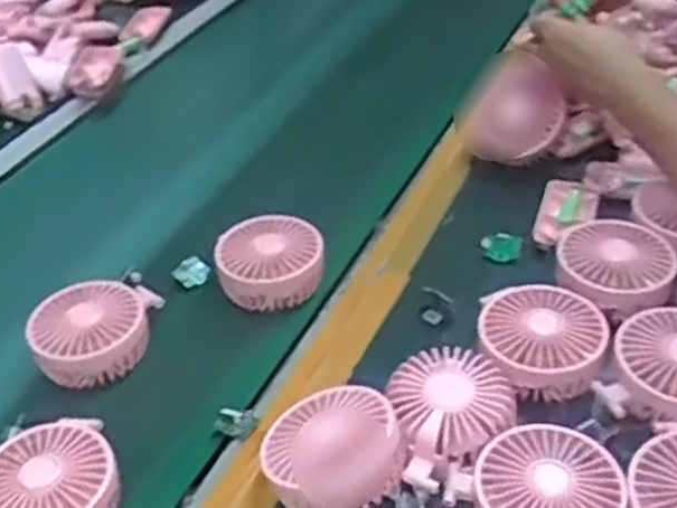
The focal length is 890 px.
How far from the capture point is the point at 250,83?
1.46 meters

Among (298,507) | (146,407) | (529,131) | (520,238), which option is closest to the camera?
(298,507)

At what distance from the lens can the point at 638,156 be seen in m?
0.81

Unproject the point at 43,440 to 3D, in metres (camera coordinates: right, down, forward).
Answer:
(-0.196, 0.124, 0.588)

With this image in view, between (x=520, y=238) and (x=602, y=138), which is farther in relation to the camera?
(x=602, y=138)

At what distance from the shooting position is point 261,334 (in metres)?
0.72

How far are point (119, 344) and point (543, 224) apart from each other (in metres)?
0.37

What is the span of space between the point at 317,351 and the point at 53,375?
0.20m

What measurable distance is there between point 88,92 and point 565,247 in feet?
2.07

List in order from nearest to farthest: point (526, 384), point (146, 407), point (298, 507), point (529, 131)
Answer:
point (298, 507) < point (526, 384) < point (146, 407) < point (529, 131)

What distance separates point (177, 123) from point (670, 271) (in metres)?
1.07

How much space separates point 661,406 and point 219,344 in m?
0.33

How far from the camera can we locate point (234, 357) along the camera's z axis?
703 mm

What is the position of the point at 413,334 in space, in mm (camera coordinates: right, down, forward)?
(58, 62, 692)

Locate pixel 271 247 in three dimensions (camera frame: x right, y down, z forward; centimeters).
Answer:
(-5.5, -0.5, 72.2)

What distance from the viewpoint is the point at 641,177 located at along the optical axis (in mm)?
805

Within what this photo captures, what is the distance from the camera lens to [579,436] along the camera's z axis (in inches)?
21.79

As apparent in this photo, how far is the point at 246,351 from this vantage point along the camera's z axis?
2.321 ft

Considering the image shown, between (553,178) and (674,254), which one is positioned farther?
(553,178)

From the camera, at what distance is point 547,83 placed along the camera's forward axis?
835mm

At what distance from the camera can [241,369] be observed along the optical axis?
69.9 cm

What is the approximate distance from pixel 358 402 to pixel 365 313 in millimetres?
172

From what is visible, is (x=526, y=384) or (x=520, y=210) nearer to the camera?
(x=526, y=384)
